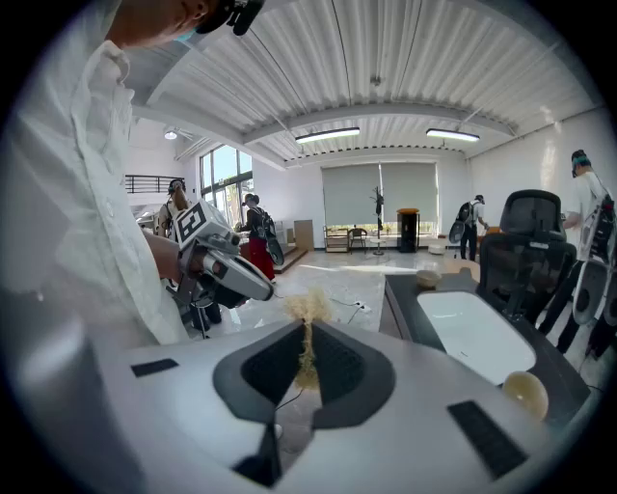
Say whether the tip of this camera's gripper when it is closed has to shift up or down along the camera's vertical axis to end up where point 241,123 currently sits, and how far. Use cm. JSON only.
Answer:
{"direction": "up", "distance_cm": 228.5}

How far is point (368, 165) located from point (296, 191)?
7.130 ft

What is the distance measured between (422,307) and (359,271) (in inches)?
91.33

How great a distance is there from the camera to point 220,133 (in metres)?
1.897

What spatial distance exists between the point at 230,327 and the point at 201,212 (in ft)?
5.493

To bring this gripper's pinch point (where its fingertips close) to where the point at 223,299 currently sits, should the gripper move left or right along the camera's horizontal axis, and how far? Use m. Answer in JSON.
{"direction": "left", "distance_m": 0.125}

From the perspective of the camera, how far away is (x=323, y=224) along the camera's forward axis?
4.133 metres

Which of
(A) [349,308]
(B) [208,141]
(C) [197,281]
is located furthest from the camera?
(B) [208,141]

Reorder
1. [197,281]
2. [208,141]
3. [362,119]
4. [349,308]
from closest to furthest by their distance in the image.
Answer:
[197,281], [349,308], [362,119], [208,141]

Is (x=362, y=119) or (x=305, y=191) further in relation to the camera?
(x=305, y=191)

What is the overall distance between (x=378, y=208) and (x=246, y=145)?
3388 mm

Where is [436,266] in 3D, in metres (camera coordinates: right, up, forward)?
(2.511, -0.391, 2.372)

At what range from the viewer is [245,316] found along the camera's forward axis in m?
1.548

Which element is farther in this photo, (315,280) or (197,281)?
(315,280)

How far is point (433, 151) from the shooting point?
108.50 inches

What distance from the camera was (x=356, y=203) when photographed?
377.8 centimetres

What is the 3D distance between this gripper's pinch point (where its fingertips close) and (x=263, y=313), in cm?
176.8

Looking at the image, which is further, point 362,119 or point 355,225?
point 355,225

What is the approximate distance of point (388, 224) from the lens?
142.07 inches

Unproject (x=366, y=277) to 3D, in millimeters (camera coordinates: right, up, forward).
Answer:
(958, -517, 2376)

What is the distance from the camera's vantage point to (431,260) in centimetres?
265.8

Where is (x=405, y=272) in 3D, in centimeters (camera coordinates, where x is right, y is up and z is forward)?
(173.2, -46.4, 237.7)

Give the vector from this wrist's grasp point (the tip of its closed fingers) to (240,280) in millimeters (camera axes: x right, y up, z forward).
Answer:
(-81, 12, 62)

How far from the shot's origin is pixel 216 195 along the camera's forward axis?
4807 millimetres

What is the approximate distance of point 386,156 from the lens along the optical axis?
127.71 inches

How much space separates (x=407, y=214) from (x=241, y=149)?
4.067 metres

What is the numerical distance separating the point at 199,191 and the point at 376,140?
5.889 m
